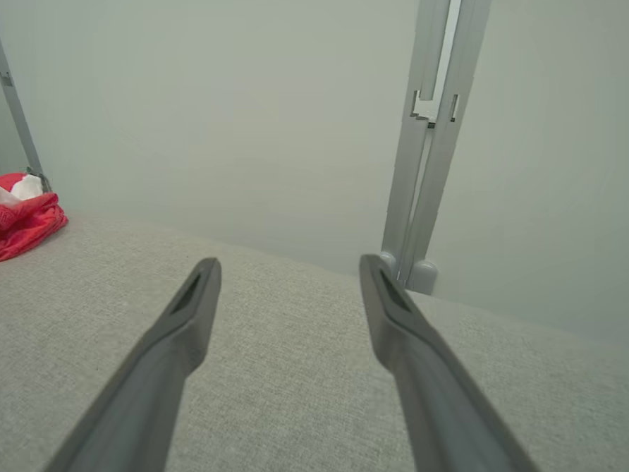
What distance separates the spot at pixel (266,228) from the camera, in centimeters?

~70.1 cm

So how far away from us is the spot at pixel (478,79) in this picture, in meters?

~0.466 m

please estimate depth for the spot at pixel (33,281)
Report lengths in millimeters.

~293 mm

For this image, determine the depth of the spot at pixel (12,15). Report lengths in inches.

~27.9 in

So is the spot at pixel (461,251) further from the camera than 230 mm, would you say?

Yes

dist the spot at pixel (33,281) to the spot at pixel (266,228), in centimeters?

~44.3 cm

